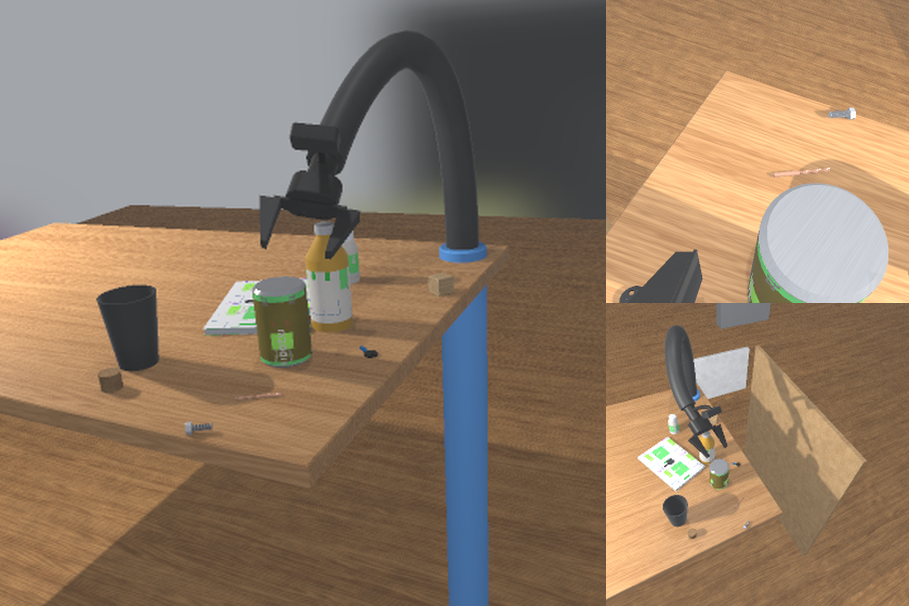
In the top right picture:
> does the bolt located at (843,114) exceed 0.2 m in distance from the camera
yes
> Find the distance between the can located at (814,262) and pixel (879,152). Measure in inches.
9 in
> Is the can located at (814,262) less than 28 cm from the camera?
yes
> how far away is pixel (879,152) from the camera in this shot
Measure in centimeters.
38 cm
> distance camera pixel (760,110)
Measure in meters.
0.40 m
